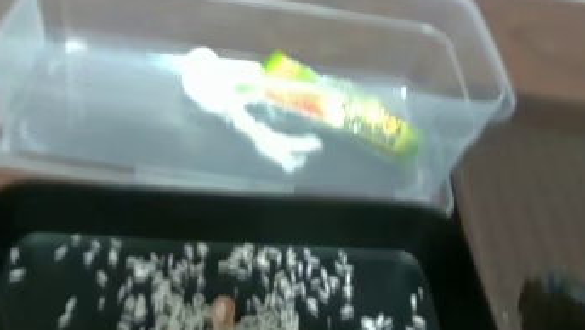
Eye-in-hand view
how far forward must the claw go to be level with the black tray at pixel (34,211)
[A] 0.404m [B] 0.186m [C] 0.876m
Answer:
B
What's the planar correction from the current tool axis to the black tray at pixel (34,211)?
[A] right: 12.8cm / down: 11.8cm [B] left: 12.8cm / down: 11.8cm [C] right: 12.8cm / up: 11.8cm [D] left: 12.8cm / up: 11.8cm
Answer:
B
